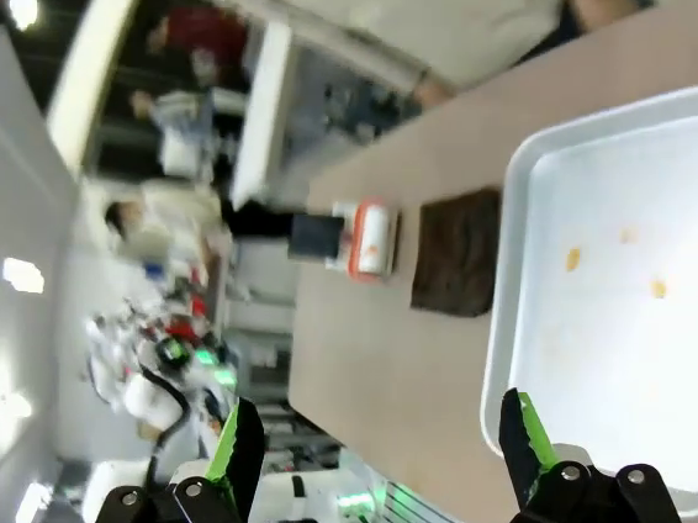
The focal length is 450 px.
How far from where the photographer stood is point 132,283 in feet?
17.98

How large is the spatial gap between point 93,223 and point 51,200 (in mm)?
1122

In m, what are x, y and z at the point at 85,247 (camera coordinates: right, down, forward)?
(-3.384, -0.199, 5.117)

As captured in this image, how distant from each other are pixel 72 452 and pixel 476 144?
6.53 metres

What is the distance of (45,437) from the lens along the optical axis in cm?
438.1

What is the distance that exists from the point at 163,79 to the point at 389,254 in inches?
211.66

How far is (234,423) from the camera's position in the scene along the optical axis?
0.12 meters

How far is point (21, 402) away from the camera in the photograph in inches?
132.40

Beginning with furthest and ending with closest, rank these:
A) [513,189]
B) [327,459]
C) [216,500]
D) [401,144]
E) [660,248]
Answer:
[327,459], [401,144], [513,189], [660,248], [216,500]

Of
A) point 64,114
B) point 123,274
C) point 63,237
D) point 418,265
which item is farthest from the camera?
point 123,274

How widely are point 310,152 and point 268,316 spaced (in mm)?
1419

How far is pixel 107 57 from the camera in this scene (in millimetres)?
4372

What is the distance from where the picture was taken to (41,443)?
13.758 ft

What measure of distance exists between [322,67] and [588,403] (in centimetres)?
303.2

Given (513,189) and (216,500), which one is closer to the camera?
(216,500)

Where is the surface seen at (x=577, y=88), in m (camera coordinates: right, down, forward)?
(0.260, -0.200, 0.444)

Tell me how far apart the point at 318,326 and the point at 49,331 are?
16.133ft

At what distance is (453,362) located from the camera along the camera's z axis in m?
0.58

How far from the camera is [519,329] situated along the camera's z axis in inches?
18.70

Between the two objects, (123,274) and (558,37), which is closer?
(558,37)

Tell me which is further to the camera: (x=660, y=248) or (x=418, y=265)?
(x=418, y=265)

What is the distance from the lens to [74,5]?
12.985 feet

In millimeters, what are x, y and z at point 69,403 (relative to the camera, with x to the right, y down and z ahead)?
(-3707, 1849, 4951)
